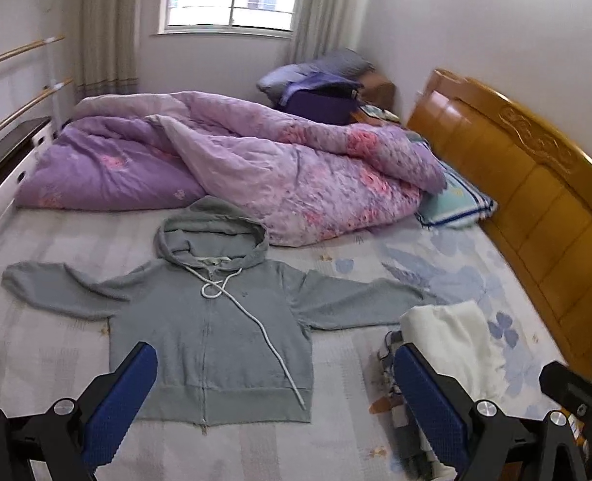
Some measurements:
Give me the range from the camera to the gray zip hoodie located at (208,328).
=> 64.3 centimeters
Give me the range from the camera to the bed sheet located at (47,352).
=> 47.2 centimeters
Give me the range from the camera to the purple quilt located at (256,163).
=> 95.7 centimeters
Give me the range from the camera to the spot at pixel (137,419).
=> 44.3 centimeters
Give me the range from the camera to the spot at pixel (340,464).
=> 46.3 centimeters
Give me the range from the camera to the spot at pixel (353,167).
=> 101.3 centimeters
